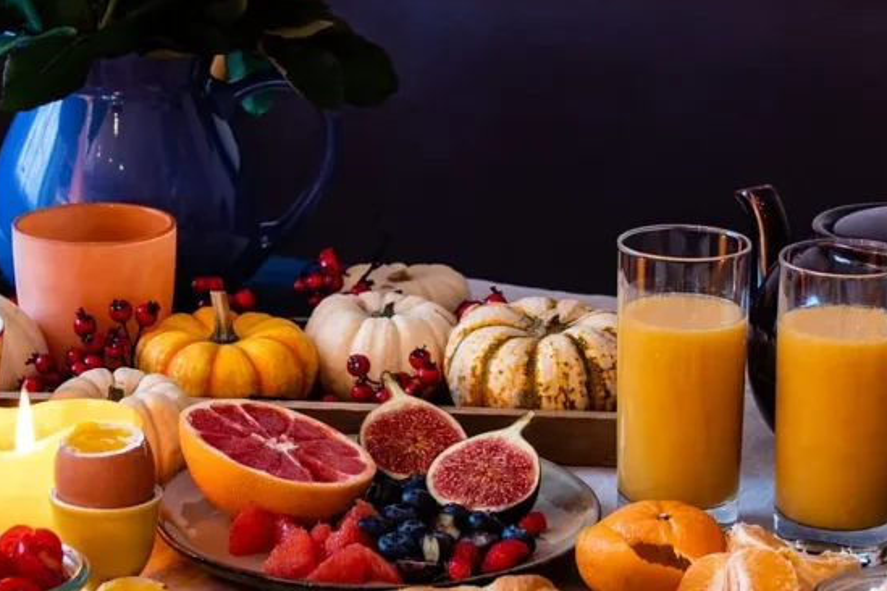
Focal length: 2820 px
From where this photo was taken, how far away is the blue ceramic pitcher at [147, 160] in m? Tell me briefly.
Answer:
The blue ceramic pitcher at [147, 160] is at a depth of 1.70 meters.
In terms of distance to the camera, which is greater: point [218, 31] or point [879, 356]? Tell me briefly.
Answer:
Of the pair point [218, 31] and point [879, 356], the one farther out is point [218, 31].
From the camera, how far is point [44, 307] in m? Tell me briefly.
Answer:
Point [44, 307] appears at a camera distance of 1.62 meters.
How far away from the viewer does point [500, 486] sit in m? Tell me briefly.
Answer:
Point [500, 486] has a depth from the camera of 1.41 meters.
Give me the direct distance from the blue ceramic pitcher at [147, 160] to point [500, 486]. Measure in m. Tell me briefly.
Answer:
Taking depth into account, the blue ceramic pitcher at [147, 160] and point [500, 486] are 0.39 meters apart.
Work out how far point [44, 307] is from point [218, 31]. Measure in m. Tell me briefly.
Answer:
The direct distance between point [44, 307] and point [218, 31] works out to 0.19 meters.
